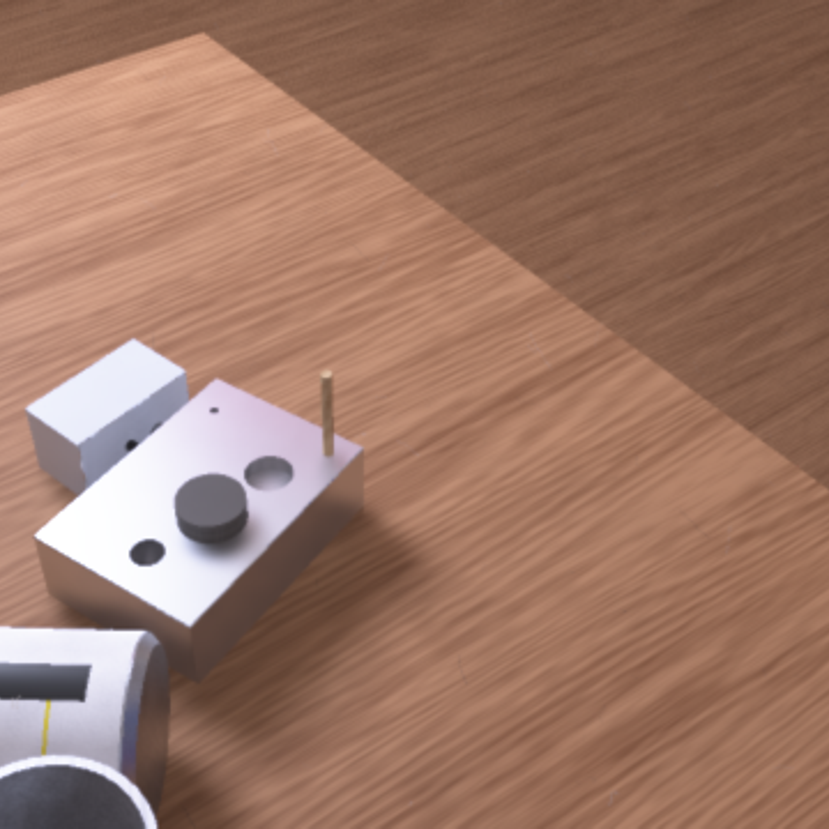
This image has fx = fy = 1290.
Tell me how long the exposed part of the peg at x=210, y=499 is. Roughly 11 millimeters
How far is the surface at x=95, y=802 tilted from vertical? Roughly 7°
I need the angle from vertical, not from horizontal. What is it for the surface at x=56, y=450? Roughly 0°
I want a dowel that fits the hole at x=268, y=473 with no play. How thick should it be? Roughly 22 millimeters
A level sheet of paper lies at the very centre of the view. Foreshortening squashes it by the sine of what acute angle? Roughly 43°
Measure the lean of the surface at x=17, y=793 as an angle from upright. Roughly 7°
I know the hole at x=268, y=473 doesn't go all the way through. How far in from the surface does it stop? Roughly 8 millimeters
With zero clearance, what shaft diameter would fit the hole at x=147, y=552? Roughly 15 millimeters
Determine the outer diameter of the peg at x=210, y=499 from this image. Roughly 30 millimeters
